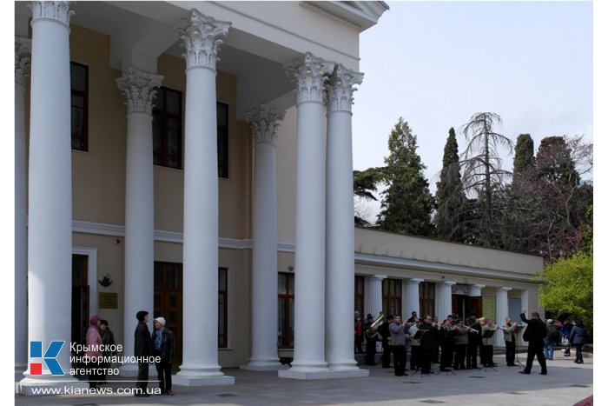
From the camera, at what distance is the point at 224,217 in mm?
22844

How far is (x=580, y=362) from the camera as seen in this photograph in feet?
84.7

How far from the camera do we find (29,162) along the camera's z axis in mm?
14000

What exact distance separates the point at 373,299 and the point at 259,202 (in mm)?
7916

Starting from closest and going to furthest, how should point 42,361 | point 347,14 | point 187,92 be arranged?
1. point 42,361
2. point 187,92
3. point 347,14

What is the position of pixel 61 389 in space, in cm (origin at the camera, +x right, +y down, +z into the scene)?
(-423, 326, 1360)

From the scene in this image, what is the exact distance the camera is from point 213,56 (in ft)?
55.6

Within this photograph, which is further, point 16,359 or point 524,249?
point 524,249

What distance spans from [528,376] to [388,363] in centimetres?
437

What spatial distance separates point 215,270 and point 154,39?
20.4ft

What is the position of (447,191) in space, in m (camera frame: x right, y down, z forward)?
(9.22, -0.72, 50.00)

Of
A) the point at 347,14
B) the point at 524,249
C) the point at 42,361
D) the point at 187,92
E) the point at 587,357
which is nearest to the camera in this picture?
the point at 42,361

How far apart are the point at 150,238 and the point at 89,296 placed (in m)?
2.06

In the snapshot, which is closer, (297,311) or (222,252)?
(297,311)

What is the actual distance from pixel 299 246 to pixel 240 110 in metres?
6.19

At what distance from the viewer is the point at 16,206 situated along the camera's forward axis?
685 inches

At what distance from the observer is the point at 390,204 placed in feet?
175

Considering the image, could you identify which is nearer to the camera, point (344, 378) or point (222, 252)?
point (344, 378)

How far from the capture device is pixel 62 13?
14586 millimetres

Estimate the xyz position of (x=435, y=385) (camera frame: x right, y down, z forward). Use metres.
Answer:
(2.93, 4.07, 17.39)

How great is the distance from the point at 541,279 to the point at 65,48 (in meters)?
27.5

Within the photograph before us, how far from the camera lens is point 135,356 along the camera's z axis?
546 inches

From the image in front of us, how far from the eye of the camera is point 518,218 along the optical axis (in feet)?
151
